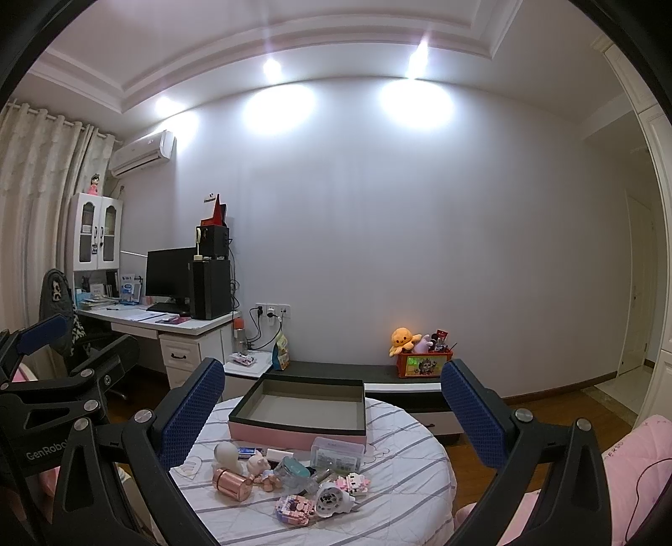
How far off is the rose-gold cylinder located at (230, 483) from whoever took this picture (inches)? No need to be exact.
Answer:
~11 inches.
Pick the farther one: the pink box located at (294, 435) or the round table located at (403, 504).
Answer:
The pink box.
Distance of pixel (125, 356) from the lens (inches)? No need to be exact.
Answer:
~4 inches.
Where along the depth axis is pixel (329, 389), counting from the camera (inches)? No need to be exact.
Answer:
~25 inches.
